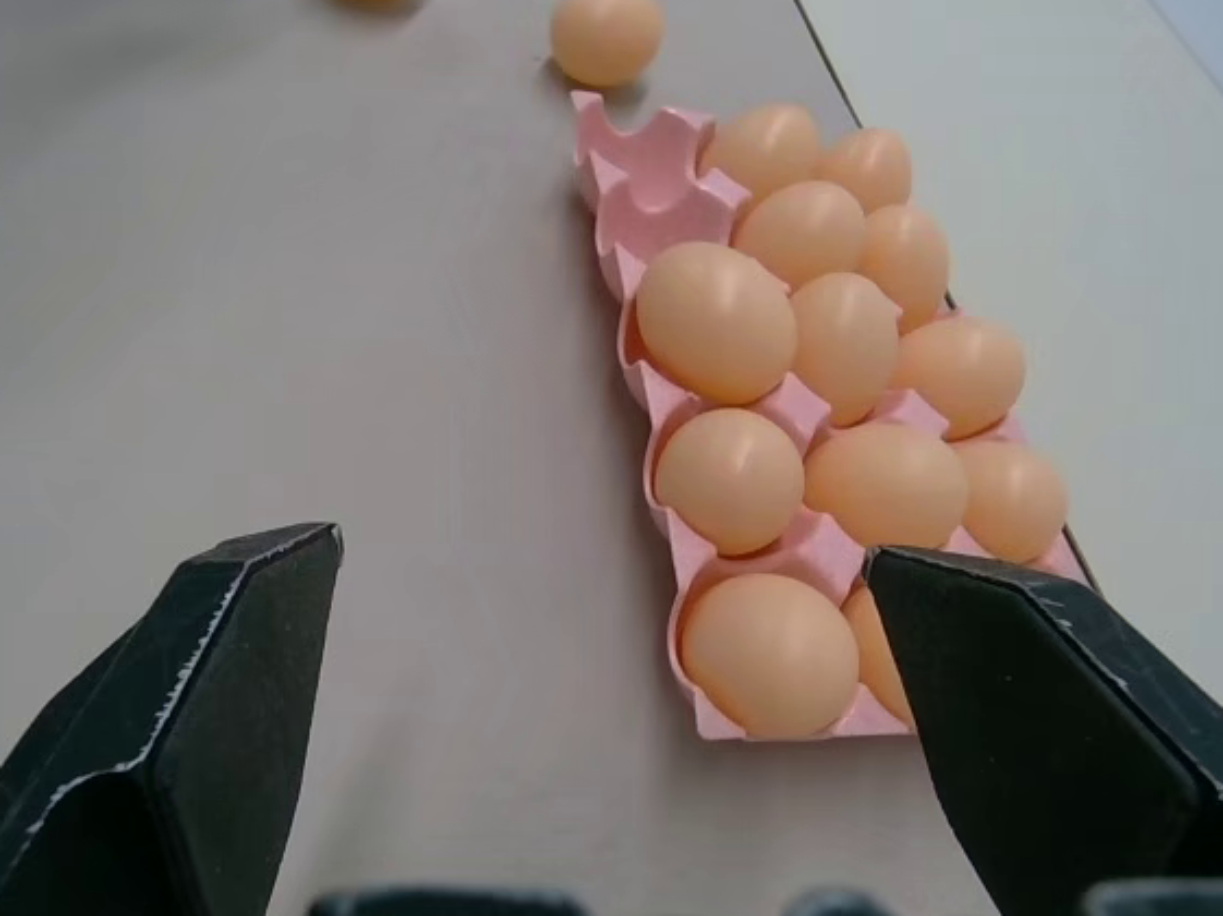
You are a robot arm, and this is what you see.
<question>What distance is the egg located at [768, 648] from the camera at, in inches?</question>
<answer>Maybe 7.8 in.</answer>
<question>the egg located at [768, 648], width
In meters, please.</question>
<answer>It's about 0.042 m across.</answer>
